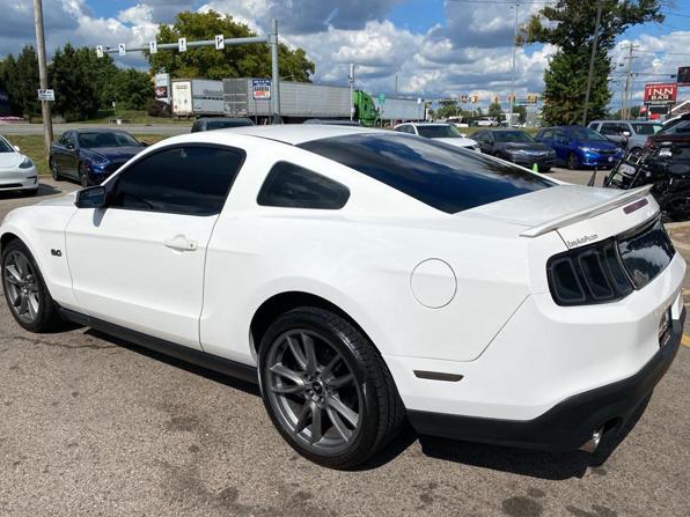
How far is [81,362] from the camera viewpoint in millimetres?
4086

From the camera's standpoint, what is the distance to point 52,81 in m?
63.3

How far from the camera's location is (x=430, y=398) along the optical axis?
2475mm

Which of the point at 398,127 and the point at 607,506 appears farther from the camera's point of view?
the point at 398,127

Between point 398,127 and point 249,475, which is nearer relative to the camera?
point 249,475

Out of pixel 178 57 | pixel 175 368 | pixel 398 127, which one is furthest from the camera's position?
pixel 178 57

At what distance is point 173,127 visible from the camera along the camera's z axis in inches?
1917

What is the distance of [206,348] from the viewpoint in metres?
3.25

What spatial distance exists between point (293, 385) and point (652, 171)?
7661 mm

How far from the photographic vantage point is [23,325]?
465 centimetres

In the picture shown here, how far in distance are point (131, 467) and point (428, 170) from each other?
2030 mm

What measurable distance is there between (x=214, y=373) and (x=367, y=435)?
1607 mm

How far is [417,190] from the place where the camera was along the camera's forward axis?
2.78m

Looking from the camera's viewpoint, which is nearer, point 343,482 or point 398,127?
point 343,482

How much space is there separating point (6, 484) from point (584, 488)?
8.39 ft

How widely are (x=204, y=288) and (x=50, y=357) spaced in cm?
173

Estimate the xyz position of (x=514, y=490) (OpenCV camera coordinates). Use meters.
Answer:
(0.74, 1.01, 2.65)

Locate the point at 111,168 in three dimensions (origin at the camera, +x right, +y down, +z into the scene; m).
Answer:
(-5.14, -1.99, 13.38)

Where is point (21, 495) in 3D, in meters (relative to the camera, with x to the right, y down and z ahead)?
(-1.41, 1.03, 2.64)

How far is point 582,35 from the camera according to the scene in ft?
133

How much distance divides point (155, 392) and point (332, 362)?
1.45 metres

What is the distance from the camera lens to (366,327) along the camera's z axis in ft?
8.29

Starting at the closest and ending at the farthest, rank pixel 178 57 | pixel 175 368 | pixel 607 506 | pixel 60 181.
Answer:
pixel 607 506 < pixel 175 368 < pixel 60 181 < pixel 178 57
